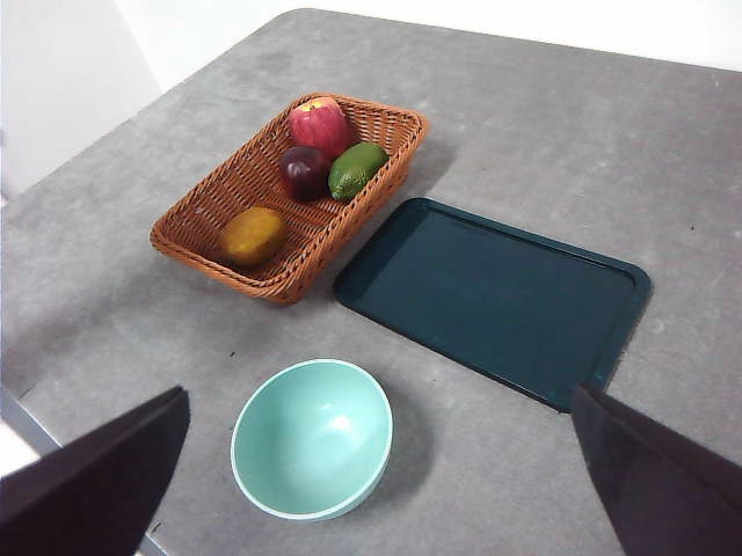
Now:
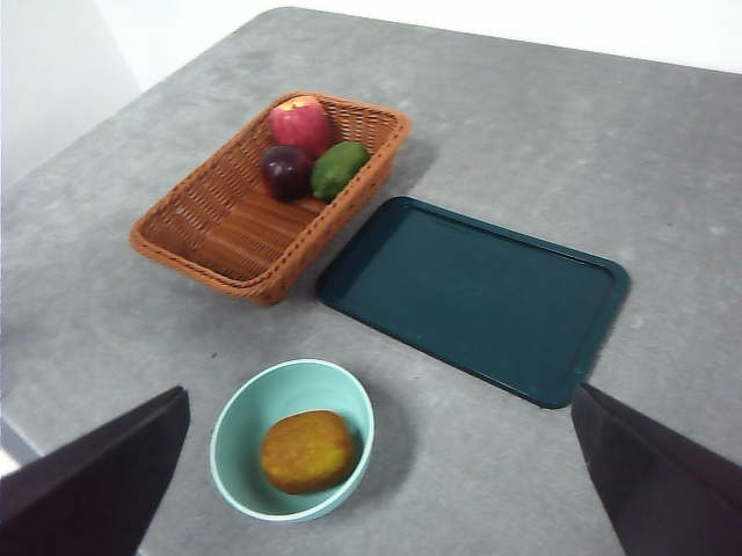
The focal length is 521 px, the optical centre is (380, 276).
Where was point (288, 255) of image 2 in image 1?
[306, 255]
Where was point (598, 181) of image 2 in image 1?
[619, 183]
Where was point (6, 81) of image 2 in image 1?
[29, 81]
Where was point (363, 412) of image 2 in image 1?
[381, 413]
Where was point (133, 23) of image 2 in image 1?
[154, 24]
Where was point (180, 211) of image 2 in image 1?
[200, 210]
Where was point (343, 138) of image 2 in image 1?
[361, 139]
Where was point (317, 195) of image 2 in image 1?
[334, 196]
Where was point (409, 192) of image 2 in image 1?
[427, 194]
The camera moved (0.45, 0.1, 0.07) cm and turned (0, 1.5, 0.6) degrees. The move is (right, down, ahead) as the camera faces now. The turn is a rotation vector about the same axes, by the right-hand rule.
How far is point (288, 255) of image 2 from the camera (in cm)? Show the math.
In image 1: (306, 255)
Lens distortion: small
With the camera's turn undone = (306, 255) rotated by (0, -1.5, -0.6) degrees = (292, 256)
Disparity in x = 292 - 288 = 4 px, too small to triangulate
Depth by eye ≈ 48.7 cm
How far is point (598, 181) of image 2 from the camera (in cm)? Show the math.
In image 1: (619, 183)
Lens distortion: small
With the camera's turn undone = (619, 183) rotated by (0, -1.5, -0.6) degrees = (602, 182)
Disparity in x = 602 - 598 = 4 px, too small to triangulate
Depth by eye ≈ 56.7 cm
